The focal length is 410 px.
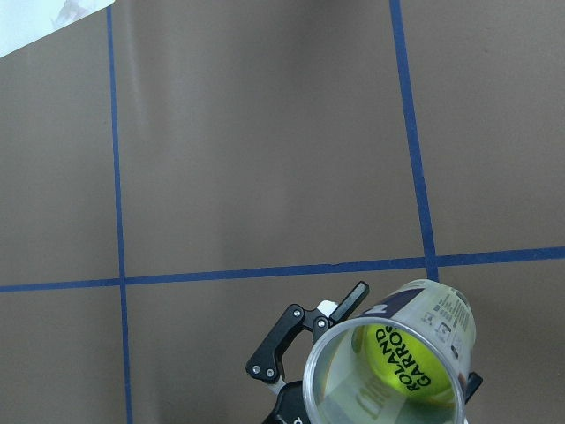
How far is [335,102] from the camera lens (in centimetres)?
43.5

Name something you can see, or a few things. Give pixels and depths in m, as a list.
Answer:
- yellow-green tennis ball (410, 362): 0.268 m

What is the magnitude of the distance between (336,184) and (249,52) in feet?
0.642

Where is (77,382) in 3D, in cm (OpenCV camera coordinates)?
(-29.9, 25.0, 59.1)

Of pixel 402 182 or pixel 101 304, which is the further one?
pixel 101 304

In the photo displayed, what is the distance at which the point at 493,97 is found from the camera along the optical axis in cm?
36.8

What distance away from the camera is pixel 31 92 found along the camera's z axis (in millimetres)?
673

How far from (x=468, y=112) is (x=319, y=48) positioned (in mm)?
173

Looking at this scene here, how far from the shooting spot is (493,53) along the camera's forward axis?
36.9 centimetres

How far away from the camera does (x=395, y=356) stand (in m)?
0.273

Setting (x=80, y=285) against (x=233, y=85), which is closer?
(x=233, y=85)

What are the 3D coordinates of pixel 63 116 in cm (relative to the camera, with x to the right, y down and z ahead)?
(-34.2, -14.7, 63.4)

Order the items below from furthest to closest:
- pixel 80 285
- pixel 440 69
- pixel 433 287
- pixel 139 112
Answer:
pixel 80 285 → pixel 139 112 → pixel 440 69 → pixel 433 287

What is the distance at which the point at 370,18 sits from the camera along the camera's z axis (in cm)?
42.2

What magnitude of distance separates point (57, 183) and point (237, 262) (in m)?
0.349

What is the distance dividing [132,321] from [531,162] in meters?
0.500

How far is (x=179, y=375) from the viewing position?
509 millimetres

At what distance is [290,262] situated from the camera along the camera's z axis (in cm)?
44.9
